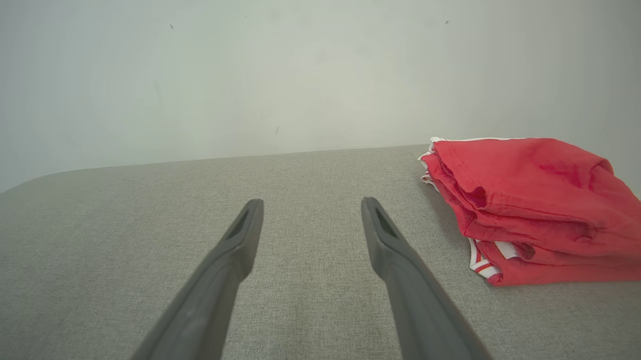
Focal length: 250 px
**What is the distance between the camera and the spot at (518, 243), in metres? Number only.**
0.209

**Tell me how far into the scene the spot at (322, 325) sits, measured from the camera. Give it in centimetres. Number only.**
18.7

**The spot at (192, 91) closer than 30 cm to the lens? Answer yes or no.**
No

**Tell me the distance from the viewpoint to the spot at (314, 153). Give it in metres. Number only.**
0.461

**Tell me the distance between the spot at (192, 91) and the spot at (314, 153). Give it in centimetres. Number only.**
36.1

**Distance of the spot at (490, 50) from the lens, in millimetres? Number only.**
517

